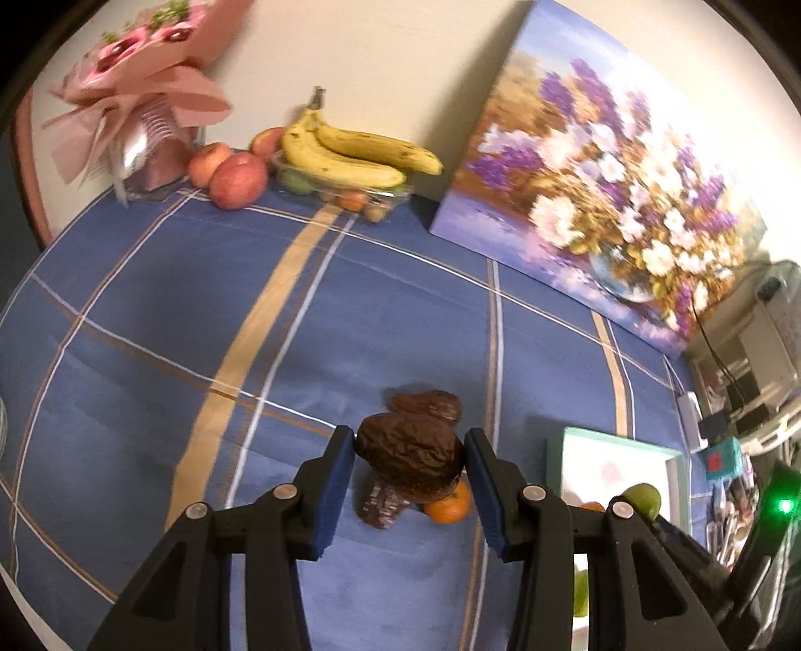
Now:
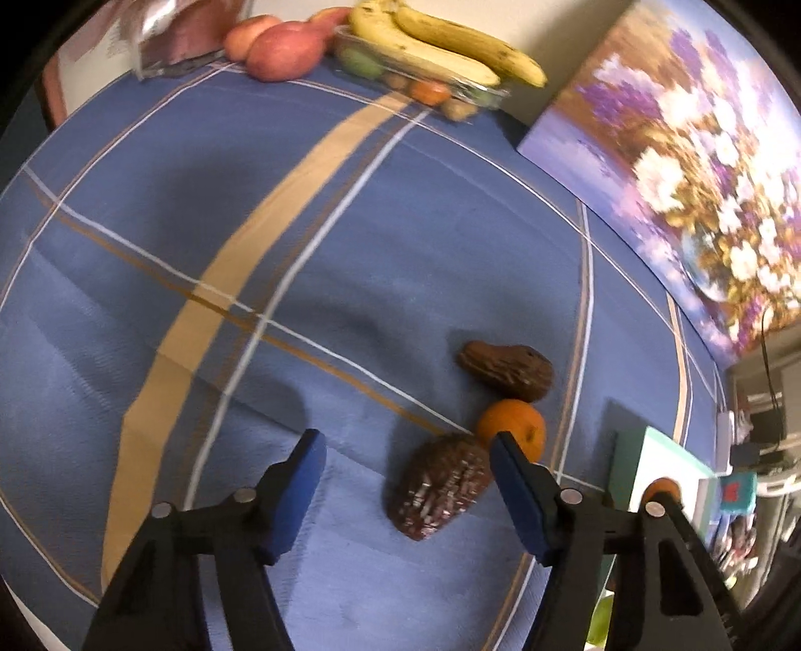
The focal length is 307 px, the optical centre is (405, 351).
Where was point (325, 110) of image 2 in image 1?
[277, 236]
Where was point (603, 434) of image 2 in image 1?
[531, 442]
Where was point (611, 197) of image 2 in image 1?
[517, 248]
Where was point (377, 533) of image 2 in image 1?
[355, 530]
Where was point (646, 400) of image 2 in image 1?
[574, 408]
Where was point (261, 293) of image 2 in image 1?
[257, 384]
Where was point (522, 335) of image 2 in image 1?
[440, 383]
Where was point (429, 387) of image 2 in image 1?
hidden
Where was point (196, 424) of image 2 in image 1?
[226, 470]
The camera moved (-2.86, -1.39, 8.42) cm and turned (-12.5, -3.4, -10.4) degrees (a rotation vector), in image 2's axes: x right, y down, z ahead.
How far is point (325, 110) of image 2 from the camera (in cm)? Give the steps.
In image 1: (277, 236)
Lens distortion: too large to triangulate
Depth by eye ~ 19.5 cm
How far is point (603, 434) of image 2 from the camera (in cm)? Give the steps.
In image 1: (531, 442)
Lens distortion: too large to triangulate
Depth by eye ~ 20.0 cm
